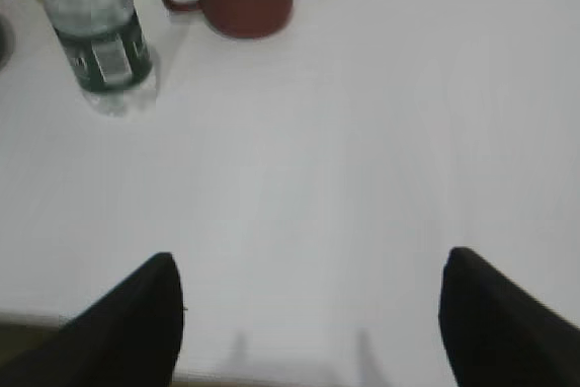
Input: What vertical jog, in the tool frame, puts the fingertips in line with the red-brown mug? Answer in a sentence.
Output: According to the wrist camera, the red-brown mug sits relative to the claw's center line at 4.4 cm up.
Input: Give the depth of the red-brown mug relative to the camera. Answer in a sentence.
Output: Seen from the camera, the red-brown mug lies at a depth of 37.8 cm.
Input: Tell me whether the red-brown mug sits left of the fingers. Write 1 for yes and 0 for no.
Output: 1
